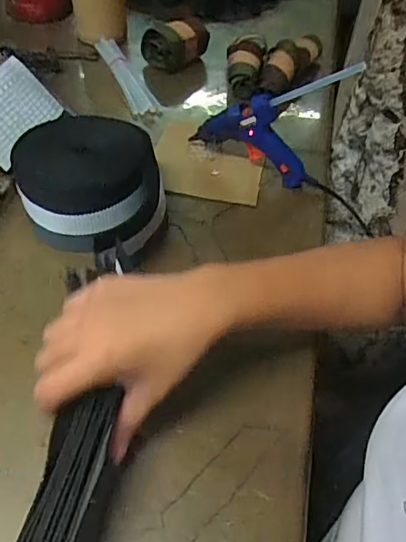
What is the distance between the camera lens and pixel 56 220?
473 millimetres

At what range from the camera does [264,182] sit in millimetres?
582

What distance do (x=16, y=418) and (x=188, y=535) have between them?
16.0 centimetres

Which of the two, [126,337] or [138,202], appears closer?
[126,337]

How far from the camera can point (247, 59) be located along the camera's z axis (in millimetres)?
710

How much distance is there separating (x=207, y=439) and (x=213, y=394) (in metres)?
0.037

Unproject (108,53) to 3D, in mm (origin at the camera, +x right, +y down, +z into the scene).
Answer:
(-140, -322, 759)

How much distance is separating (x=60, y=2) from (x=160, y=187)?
0.531 m

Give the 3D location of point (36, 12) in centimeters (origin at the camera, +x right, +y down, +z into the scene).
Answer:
(-27.6, -42.9, 85.6)

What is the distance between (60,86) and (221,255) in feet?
1.371

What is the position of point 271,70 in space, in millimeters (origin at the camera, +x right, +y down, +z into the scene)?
(93, -271, 683)

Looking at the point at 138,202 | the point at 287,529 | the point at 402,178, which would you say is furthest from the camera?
the point at 402,178

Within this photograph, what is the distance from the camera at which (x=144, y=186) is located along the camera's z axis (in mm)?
493

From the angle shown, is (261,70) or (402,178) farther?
(261,70)

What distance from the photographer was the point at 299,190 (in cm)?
57.2

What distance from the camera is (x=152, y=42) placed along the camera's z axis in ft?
2.260

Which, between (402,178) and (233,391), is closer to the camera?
(233,391)

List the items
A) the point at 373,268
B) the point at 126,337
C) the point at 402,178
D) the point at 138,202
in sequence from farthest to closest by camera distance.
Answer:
the point at 402,178, the point at 138,202, the point at 373,268, the point at 126,337

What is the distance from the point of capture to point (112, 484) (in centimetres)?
35.5

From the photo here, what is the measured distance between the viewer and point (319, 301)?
1.162 feet

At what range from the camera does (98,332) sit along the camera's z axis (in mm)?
305

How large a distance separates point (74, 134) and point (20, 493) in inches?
12.78

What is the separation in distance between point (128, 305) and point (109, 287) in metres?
0.027
